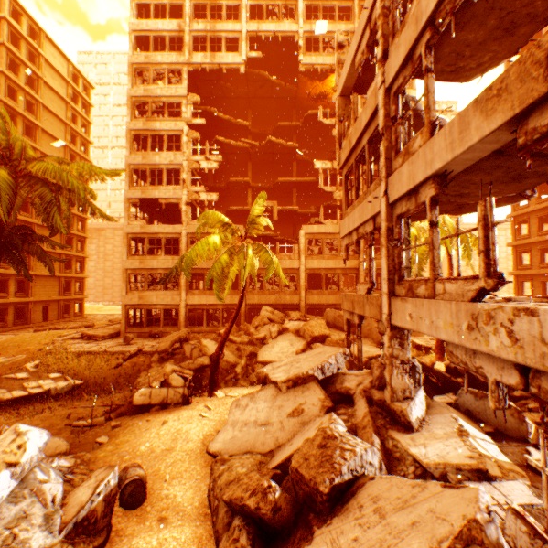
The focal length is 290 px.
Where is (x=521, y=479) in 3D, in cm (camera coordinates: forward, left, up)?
(503, -421, -350)

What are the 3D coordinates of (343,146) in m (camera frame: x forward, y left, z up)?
(11.90, -2.84, 5.19)

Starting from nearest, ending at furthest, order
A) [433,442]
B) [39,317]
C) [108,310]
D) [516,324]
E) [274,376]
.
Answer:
1. [516,324]
2. [433,442]
3. [274,376]
4. [39,317]
5. [108,310]

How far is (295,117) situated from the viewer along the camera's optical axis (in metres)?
32.8

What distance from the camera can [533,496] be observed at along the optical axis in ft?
15.1

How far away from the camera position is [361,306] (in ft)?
31.5

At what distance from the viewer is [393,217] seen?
287 inches

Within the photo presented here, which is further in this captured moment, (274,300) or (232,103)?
(232,103)

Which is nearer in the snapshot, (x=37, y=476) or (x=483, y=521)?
(x=483, y=521)

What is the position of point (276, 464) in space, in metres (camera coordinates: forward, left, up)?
(6.03, -0.06, -3.89)

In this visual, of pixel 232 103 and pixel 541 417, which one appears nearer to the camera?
pixel 541 417

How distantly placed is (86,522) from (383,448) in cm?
554

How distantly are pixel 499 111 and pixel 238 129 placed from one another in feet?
99.5

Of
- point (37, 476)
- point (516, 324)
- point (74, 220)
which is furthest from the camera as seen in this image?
point (74, 220)

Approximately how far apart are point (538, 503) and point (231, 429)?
633cm

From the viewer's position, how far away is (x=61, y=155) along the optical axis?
39.7 metres

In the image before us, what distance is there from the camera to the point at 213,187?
3170 cm

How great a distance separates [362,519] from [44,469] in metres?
5.63

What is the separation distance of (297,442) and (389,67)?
923 centimetres

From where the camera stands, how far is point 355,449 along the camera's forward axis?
4799mm

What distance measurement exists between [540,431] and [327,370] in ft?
21.1

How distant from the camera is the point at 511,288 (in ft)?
230

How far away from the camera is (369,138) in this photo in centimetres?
923
